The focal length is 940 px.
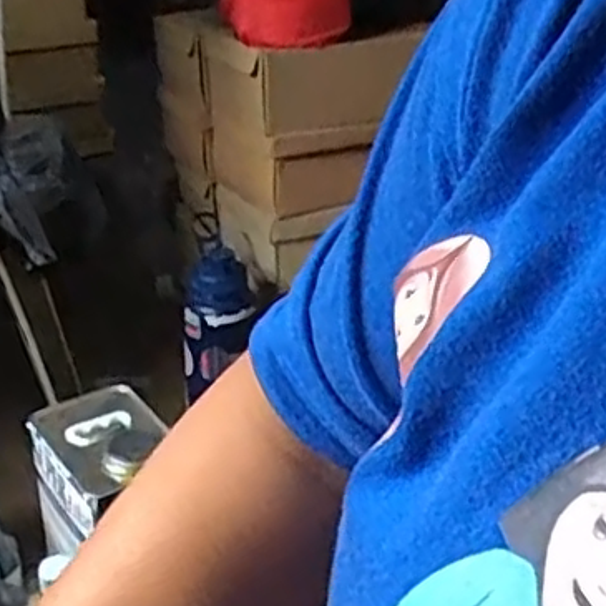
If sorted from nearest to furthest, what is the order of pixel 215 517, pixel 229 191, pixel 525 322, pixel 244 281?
pixel 525 322
pixel 215 517
pixel 244 281
pixel 229 191

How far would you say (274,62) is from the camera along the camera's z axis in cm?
109.1

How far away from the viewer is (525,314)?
204 millimetres

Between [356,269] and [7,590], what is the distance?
2.211ft

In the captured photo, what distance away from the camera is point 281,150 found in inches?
44.44

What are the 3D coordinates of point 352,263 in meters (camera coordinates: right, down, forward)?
(0.016, -0.013, 0.309)

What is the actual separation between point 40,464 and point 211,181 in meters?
0.511

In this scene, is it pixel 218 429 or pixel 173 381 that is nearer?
pixel 218 429

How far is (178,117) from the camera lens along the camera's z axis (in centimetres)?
129.8

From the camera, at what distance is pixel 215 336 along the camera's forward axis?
1129mm

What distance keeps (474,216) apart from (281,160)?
908 millimetres

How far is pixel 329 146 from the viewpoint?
1.183m

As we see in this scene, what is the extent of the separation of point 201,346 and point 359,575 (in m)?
0.934

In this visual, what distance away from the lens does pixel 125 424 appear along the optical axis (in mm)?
934

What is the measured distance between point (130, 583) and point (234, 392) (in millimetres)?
82

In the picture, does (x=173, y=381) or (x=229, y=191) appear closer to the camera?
(x=229, y=191)

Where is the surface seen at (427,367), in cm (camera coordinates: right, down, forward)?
(2.9, 1.5, 21.4)

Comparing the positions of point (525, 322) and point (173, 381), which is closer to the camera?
point (525, 322)

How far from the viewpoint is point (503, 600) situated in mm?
181

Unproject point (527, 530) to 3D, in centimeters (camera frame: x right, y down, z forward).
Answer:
(4.4, 4.4, 18.3)

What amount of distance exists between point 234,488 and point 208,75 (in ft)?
3.110

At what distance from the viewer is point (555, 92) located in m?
0.210

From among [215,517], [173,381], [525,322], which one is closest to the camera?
[525,322]
